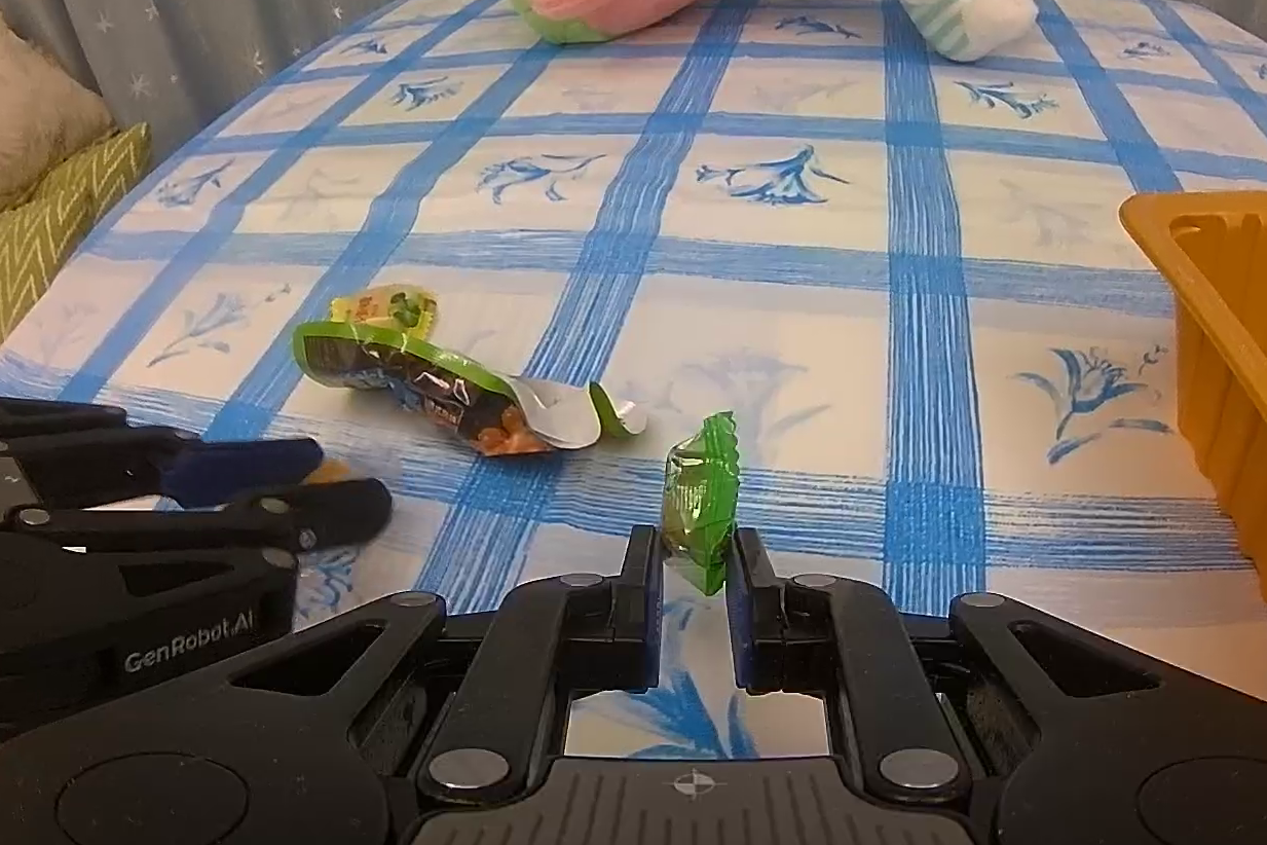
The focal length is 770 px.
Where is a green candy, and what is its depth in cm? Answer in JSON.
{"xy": [701, 503], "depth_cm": 13.3}
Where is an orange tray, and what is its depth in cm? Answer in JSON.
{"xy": [1240, 372], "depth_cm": 14.1}
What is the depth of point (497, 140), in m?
0.380
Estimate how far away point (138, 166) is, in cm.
74.7
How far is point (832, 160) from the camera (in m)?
0.336
